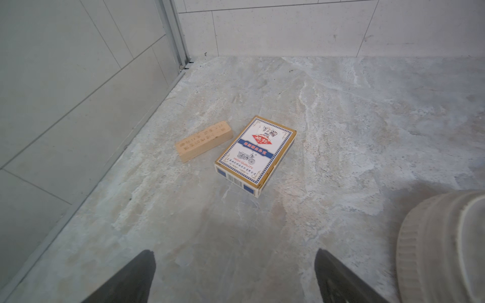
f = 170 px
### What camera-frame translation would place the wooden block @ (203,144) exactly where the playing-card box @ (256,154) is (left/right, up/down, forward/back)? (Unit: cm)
6.2 right, then 1.3 down, then 2.5 back

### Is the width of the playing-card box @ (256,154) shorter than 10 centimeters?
yes

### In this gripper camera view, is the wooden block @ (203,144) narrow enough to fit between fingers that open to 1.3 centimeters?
no

